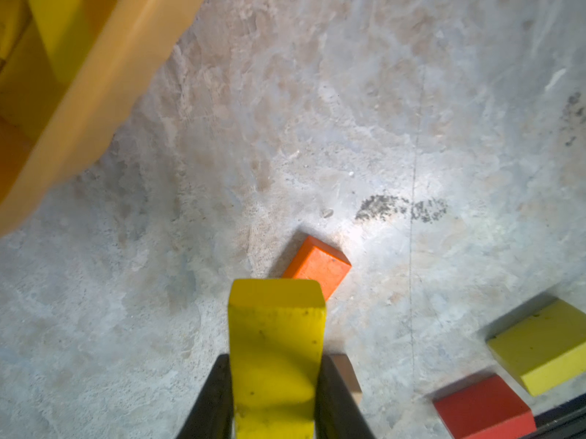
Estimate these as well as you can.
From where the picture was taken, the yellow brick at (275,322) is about 7.0 cm away.
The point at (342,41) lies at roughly 11.9 cm from the camera.
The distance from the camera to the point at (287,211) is 14.4 cm.
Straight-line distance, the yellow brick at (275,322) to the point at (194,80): 10.8 cm.
